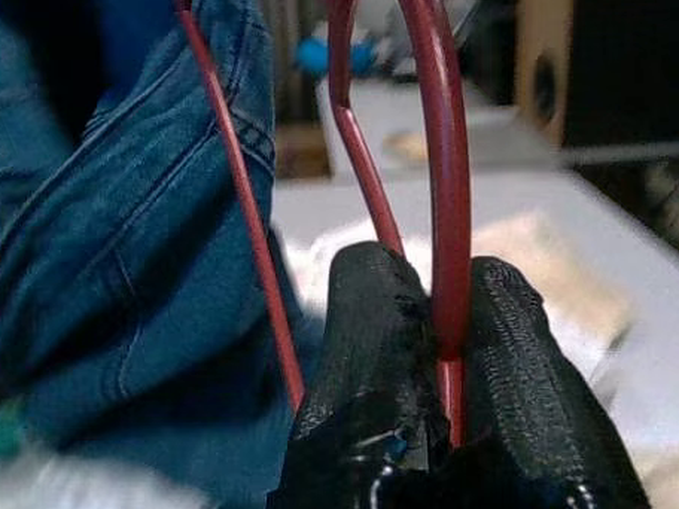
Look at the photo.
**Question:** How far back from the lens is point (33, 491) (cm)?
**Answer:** Looks like 27.5 centimetres.

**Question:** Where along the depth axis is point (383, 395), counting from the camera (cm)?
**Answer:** About 6.2 centimetres.

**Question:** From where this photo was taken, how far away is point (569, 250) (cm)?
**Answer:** Close to 61.7 centimetres.

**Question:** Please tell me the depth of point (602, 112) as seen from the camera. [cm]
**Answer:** Depth: 85.2 centimetres.

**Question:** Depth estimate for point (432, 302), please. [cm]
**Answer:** That's 7.9 centimetres.

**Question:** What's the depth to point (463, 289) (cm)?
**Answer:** Point (463, 289) sits about 7.7 centimetres away.

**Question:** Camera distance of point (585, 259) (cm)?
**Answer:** Its depth is about 60.3 centimetres.

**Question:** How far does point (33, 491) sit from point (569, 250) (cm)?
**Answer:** Around 51.5 centimetres.

